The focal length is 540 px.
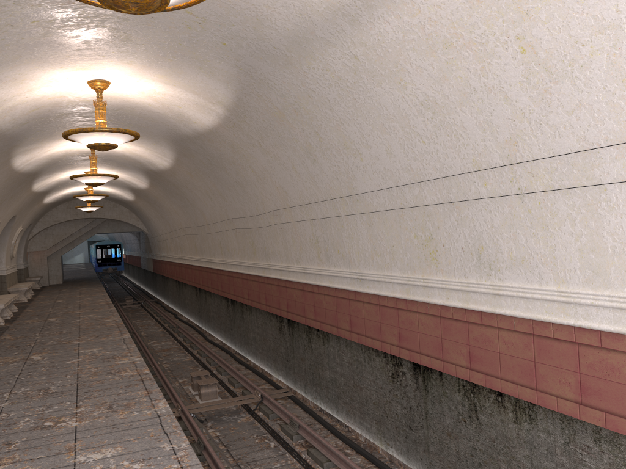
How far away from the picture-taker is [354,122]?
5603 mm

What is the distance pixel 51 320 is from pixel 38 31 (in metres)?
9.49

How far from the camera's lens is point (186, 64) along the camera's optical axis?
6543mm

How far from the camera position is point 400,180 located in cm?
550

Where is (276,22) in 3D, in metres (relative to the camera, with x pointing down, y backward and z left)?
(-1.93, -4.93, 0.33)

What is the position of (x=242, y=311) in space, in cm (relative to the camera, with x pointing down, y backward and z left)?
(178, -1249, 163)

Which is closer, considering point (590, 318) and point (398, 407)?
point (590, 318)

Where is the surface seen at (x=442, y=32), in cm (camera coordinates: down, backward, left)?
(-144, -388, -92)

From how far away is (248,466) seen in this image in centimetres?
682

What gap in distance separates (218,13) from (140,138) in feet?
21.5

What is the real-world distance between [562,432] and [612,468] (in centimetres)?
44

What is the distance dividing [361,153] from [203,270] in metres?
10.8

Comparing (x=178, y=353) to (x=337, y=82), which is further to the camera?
(x=178, y=353)

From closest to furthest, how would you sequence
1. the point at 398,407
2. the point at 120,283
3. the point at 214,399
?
1. the point at 398,407
2. the point at 214,399
3. the point at 120,283

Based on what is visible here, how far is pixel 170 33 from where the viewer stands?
18.9 feet

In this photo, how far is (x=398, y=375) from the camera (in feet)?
20.8

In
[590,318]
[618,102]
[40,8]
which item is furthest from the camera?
[40,8]

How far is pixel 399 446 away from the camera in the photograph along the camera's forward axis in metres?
6.40

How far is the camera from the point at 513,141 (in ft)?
13.1

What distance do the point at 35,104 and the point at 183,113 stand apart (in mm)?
2110

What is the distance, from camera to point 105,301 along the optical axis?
1703 cm

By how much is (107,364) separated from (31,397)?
1601 millimetres

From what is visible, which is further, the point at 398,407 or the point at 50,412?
the point at 398,407
